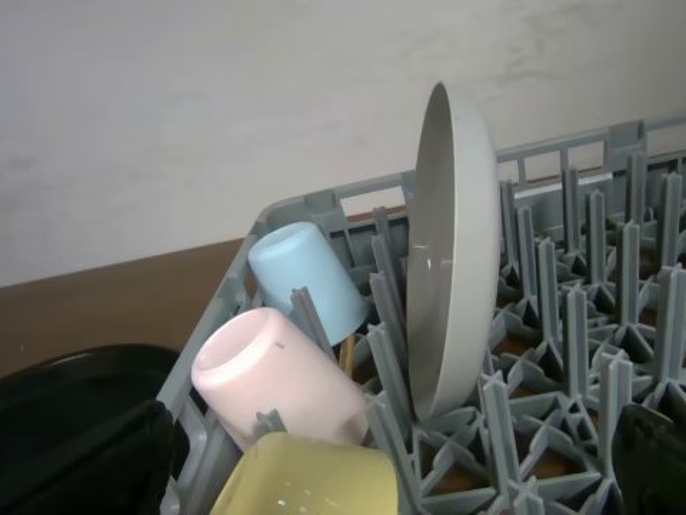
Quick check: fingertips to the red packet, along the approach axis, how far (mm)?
I can't answer that: there isn't a red packet in the photo.

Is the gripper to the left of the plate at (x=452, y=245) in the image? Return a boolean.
True

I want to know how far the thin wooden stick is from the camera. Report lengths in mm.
337 mm

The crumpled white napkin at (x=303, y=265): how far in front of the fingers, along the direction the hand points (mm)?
There isn't a crumpled white napkin in this view.

